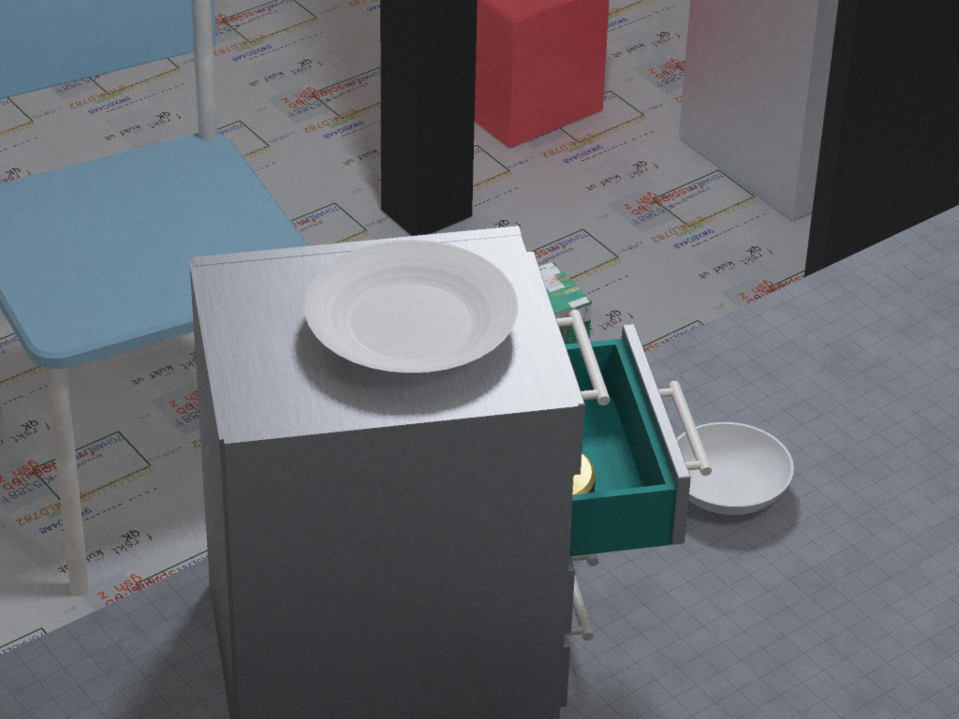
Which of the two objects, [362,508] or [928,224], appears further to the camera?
[928,224]

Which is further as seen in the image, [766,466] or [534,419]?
[766,466]

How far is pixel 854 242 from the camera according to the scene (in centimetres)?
407.4

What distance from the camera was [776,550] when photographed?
2.75 meters

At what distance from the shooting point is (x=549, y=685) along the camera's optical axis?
2.50m

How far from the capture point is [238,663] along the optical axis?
240.1 cm

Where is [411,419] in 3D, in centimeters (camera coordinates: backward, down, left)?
(-226.0, 5.2, 5.8)

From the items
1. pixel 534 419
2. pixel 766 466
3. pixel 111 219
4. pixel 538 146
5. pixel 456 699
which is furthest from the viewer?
pixel 538 146

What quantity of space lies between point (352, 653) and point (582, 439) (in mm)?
301

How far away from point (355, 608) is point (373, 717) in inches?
5.79

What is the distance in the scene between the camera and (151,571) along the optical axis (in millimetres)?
3911

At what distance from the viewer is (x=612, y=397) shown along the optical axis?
2596mm

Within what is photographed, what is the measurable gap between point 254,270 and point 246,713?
16.22 inches

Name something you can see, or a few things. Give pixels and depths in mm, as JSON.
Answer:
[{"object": "plate", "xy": [411, 306], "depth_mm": 2375}]

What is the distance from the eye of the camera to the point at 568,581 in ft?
8.01

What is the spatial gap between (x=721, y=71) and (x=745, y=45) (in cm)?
9.7

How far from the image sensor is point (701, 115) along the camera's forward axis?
4.72 meters

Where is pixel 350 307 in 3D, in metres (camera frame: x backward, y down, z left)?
(-2.370, -0.047, 0.116)
